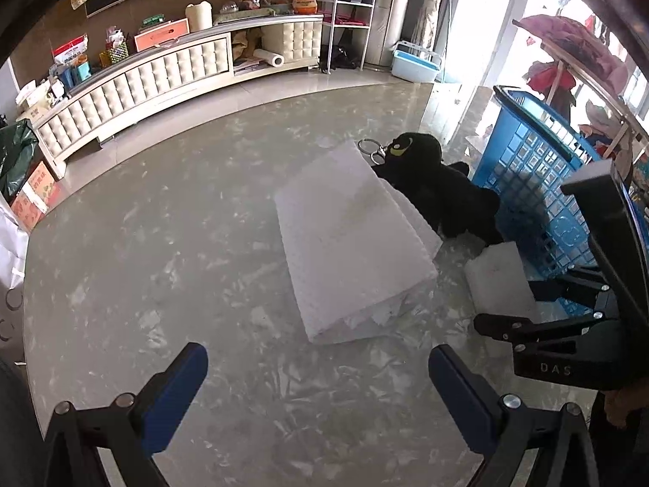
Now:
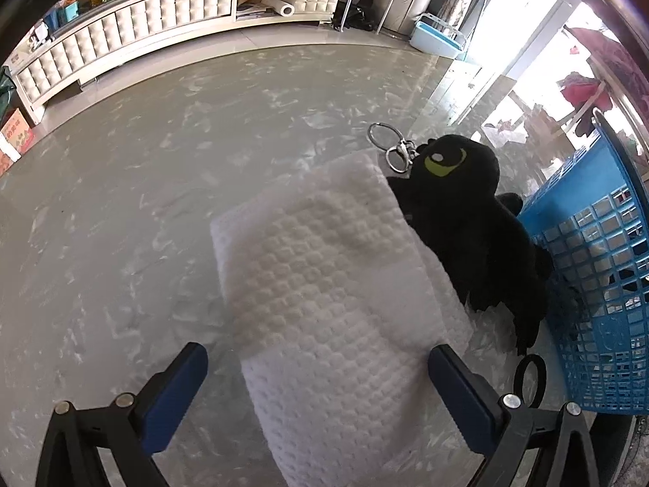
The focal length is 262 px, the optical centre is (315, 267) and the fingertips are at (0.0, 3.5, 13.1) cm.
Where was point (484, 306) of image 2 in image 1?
[455, 234]
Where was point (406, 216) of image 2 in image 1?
[381, 178]
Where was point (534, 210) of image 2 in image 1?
[478, 168]
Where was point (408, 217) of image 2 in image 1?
[382, 179]
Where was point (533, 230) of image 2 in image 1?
[481, 182]
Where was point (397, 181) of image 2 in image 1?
[376, 166]
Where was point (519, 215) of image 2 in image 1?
[468, 174]
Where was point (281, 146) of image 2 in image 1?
[292, 163]
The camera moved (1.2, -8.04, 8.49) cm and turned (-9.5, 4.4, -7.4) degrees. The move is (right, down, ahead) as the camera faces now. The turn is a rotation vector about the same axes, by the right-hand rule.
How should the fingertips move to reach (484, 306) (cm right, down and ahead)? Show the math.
In image 1: (455, 234)
Lens distortion: too large to triangulate
Depth ≈ 14.1 cm
Right of the camera ≈ 10.8 cm
Down from the camera ≈ 2.5 cm
From the fingertips = (right, down, depth) − fingertips = (10.8, 2.5, 14.1) − (0.0, 3.5, 13.1) = (10.8, -1.0, 1.0) cm
Is that point where the fingertips would close? no
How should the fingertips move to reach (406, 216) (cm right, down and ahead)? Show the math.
In image 1: (381, 178)
Lens distortion: too large to triangulate
Depth ≈ 13.7 cm
Right of the camera ≈ 5.1 cm
Down from the camera ≈ -2.8 cm
From the fingertips = (right, down, depth) − fingertips = (5.1, -2.8, 13.7) − (0.0, 3.5, 13.1) = (5.1, -6.3, 0.6) cm
Is that point where the fingertips would close? no
